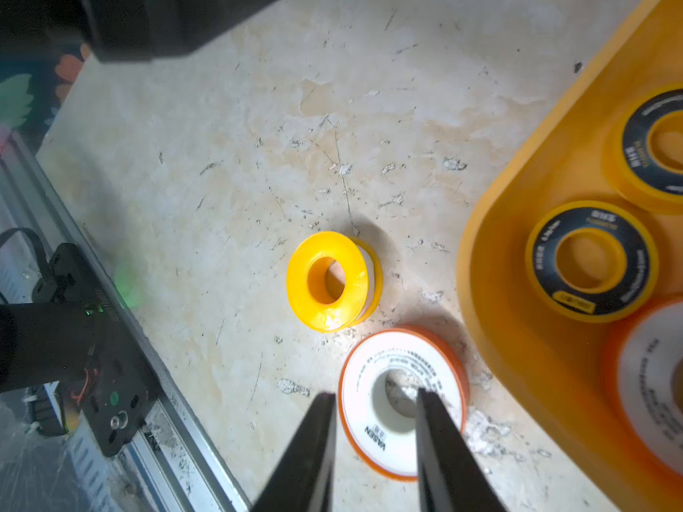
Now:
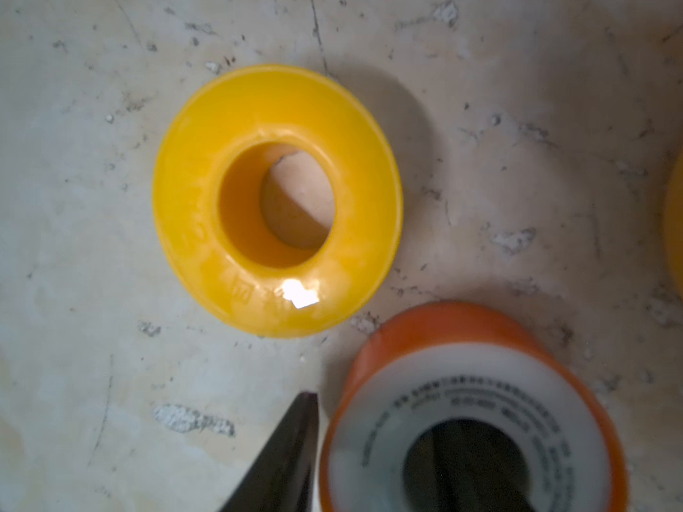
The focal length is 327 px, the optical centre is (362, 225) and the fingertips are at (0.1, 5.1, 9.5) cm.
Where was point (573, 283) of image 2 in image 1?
[463, 319]
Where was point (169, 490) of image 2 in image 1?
[279, 426]
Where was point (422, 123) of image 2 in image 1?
[390, 244]
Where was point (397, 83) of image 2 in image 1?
[379, 228]
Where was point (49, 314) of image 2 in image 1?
[240, 332]
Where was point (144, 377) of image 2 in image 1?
[273, 364]
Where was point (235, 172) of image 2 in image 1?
[313, 268]
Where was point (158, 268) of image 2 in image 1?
[283, 310]
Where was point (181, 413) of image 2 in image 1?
[287, 383]
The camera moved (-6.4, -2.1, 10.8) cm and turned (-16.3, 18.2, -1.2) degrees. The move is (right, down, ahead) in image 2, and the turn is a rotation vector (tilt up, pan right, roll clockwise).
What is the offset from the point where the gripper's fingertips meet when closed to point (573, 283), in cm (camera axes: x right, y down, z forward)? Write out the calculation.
In image 1: (463, 319)
Lens distortion: small
Corrected for the turn = (463, 319) rotated by (16.3, -18.2, 1.2) degrees = (353, 222)
Shift in x = 353 − 573 = -220 px
Pixels from centre = 353 − 362 = -9 px
Depth = (focal length × move right − pixels from centre × move ahead) ÷ shift = (327 × (-6.4) − (-9) × 10.8) ÷ (-220) = (-2092.8 − (-97.2)) ÷ (-220) = -1995.6 ÷ (-220) = 9.1 cm
Right of the camera = (x − centre x) × depth ÷ focal length = (573 − 362) × 9.1 ÷ 327 = 5.9 cm
Down from the camera = (y − centre y) × depth ÷ focal length = (283 − 225) × 9.1 ÷ 327 = 1.6 cm
Offset = (right, down, depth) − fingertips = (5.9, 1.6, 9.1) − (0.1, 5.1, 9.5) = (5.8, -3.5, -0.4) cm
Would the fingertips close on that exact spot? no
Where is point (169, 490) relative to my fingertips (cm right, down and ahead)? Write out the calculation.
In image 1: (279, 426)
Lens distortion: small
Corrected for the turn = (279, 426) rotated by (16.3, -18.2, 1.2) degrees = (170, 329)
Shift in y = 329 − 490 = -161 px
Pixels from centre = 329 − 225 = 104 px
Depth = (focal length × move down − pixels from centre × move ahead) ÷ shift = (327 × (-2.1) − 104 × 10.8) ÷ (-161) = (-686.7 − 1123.2) ÷ (-161) = -1809.9 ÷ (-161) = 11.2 cm
Right of the camera ≈ -6.6 cm
Down from the camera ≈ 8.5 cm
Offset = (right, down, depth) − fingertips = (-6.6, 8.5, 11.2) − (0.1, 5.1, 9.5) = (-6.7, 3.4, 1.7) cm
Would the fingertips close on that exact spot? no
